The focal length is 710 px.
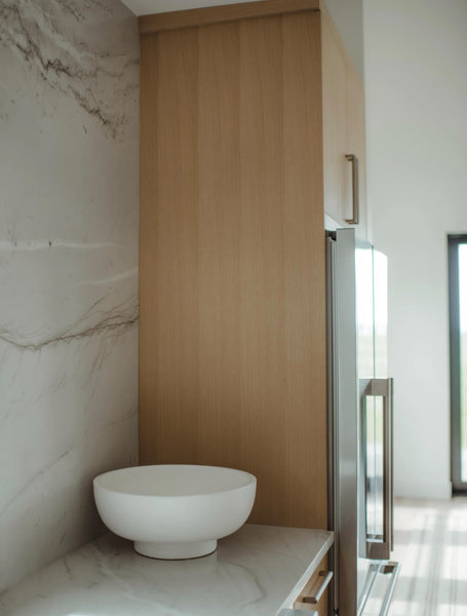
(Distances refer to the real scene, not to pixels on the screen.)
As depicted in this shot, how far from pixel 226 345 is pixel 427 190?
358 cm

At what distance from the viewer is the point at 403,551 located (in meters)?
3.90

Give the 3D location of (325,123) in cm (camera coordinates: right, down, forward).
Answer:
(26, -51, 198)

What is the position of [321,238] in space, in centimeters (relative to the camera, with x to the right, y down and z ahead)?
(24, -19, 193)

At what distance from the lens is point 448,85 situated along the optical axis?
5.01m

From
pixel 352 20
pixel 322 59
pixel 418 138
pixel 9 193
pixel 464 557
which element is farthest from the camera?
pixel 418 138

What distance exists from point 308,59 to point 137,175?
0.59 m

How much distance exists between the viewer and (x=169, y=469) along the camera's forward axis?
73.9 inches

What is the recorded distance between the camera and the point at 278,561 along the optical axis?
64.3 inches

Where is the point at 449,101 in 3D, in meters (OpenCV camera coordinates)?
(1.53, -1.47, 5.05)

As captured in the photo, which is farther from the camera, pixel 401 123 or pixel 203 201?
pixel 401 123

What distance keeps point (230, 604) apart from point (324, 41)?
1474 mm

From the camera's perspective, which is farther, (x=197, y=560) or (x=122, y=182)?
(x=122, y=182)

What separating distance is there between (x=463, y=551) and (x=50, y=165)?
326 cm

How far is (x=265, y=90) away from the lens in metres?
1.99

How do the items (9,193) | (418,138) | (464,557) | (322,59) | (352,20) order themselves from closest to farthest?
1. (9,193)
2. (322,59)
3. (352,20)
4. (464,557)
5. (418,138)

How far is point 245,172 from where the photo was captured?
2004 millimetres

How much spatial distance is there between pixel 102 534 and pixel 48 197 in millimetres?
882

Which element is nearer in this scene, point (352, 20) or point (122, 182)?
point (122, 182)

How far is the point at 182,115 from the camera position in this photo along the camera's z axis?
2.06 meters

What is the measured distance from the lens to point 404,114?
203 inches

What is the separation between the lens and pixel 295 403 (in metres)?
1.94

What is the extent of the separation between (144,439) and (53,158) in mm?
855
